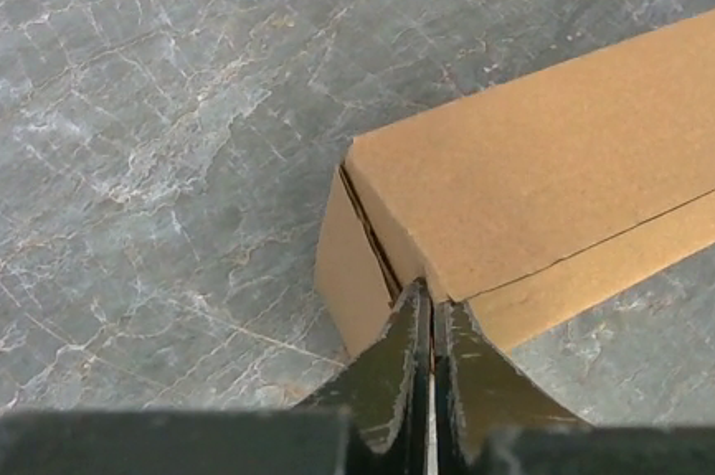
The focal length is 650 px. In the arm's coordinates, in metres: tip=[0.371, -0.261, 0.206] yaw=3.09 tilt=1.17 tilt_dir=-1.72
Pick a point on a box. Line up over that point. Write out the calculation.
Box: at (549, 190)
Spot straight below the gripper: (357, 356)
Offset right in the picture: about 0.033 m
Offset up in the picture: about 0.031 m
Picture right, in the arm's axes = (cos(yaw), sin(yaw)) = (cos(3.09), sin(3.09)) = (-0.999, 0.052)
Picture up, in the arm's axes = (-sin(yaw), cos(yaw)) = (-0.052, -0.999)
Move = offset right * picture right + offset up * picture up = 0.033 * (-0.999, 0.052) + 0.031 * (-0.052, -0.999) = (-0.035, -0.029) m
Target = tip + move = (0.371, -0.261) + (-0.035, -0.029) = (0.336, -0.290) m
Distance to move = sqrt((-0.035)^2 + (-0.029)^2) = 0.045 m
Lined up to begin with (within 0.02 m)? 0.045 >= 0.02, so no
